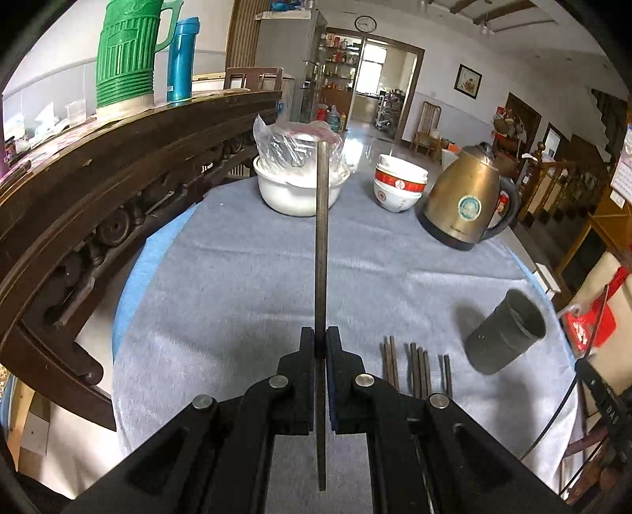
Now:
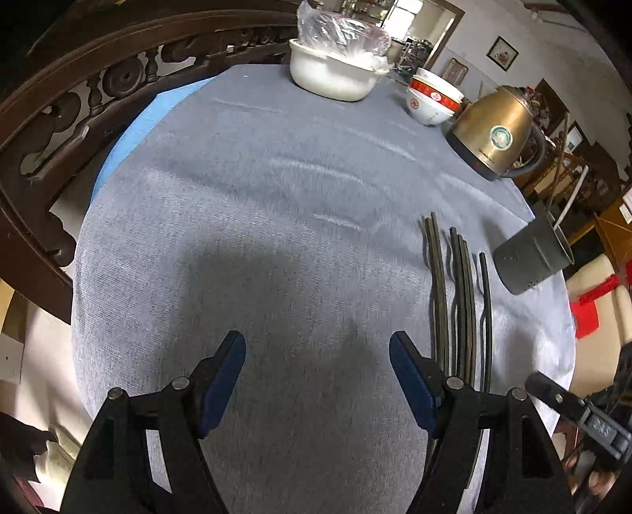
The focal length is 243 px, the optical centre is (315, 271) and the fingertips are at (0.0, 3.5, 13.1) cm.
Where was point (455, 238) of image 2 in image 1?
[414, 353]
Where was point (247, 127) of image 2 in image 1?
[225, 276]
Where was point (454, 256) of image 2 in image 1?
[413, 371]
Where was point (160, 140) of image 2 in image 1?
[157, 301]
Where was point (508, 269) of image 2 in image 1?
[477, 356]
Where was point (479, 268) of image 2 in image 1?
[443, 369]
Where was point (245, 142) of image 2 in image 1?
[225, 297]
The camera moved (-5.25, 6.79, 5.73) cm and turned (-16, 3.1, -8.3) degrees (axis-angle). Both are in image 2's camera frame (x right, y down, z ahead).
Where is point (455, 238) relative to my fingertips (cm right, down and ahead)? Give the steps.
Same point in image 1: (414, 353)
Lens distortion: too large to triangulate
Depth ≈ 21.8 cm
Right of the camera ≈ 14.3 cm
Down from the camera ≈ -3.4 cm
Offset = (right, down, depth) − fingertips = (14.3, -3.4, 21.8) − (0.0, 3.5, 13.1) = (14.3, -6.9, 8.7) cm
Between the fingers? no
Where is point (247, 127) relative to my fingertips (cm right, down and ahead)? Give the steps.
Same point in image 1: (225, 276)
Lens distortion: too large to triangulate
Depth ≈ 22.4 cm
Right of the camera ≈ -7.4 cm
Down from the camera ≈ -15.7 cm
Offset = (right, down, depth) − fingertips = (-7.4, -15.7, 22.4) − (0.0, 3.5, 13.1) = (-7.4, -19.2, 9.3) cm
Between the fingers? no
